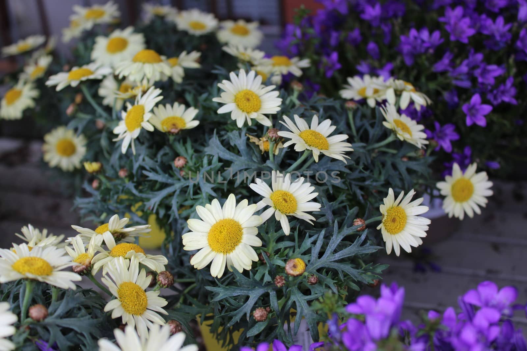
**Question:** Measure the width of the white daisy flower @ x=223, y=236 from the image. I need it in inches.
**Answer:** Approximately 1.9 in

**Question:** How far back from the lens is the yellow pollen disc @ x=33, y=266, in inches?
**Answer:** Approximately 14.3 in

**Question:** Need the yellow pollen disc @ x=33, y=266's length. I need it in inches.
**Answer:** Approximately 0.8 in

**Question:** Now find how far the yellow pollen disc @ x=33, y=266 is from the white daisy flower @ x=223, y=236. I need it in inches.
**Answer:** Approximately 4.0 in

